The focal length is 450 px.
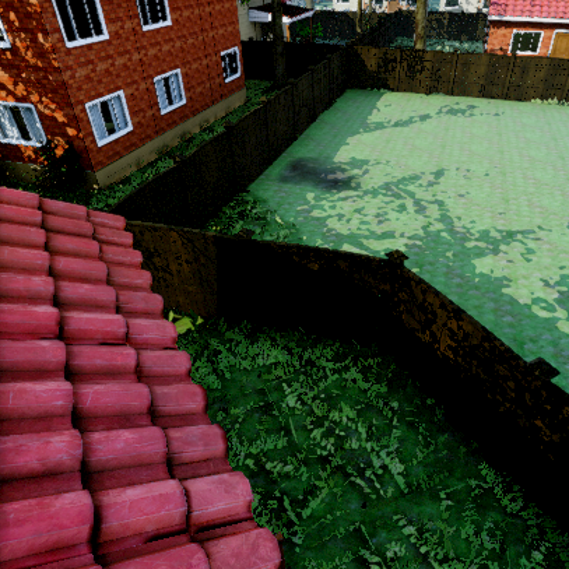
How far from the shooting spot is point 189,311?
430 inches

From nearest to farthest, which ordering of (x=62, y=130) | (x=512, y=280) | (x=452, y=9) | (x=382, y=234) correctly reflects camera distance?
(x=512, y=280) → (x=382, y=234) → (x=62, y=130) → (x=452, y=9)

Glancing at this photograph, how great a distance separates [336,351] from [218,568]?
718 cm

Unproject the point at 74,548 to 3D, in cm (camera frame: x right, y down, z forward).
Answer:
(-113, 146, 256)

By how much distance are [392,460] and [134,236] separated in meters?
6.98

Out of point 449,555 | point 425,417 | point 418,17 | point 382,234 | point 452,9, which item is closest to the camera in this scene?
point 449,555

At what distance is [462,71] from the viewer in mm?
26226

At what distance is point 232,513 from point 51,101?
16.1 m

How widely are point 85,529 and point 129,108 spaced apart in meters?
17.7

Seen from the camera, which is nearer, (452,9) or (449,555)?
(449,555)

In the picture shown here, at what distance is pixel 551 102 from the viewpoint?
2510 centimetres

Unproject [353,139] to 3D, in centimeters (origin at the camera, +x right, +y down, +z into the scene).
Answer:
(334, -679, 2110)

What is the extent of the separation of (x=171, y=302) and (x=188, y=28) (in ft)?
49.2

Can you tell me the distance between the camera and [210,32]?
22240 millimetres

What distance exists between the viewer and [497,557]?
19.7 feet

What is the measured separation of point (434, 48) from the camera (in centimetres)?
4152

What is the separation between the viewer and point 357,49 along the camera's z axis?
27734mm

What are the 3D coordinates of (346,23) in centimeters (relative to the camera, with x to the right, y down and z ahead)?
(637, -2574, 4495)

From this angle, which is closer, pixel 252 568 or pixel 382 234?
pixel 252 568

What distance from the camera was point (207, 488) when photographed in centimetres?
314

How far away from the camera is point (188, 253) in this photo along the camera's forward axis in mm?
9886

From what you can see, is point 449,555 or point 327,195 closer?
point 449,555

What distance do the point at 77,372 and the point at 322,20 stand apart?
50.1 metres
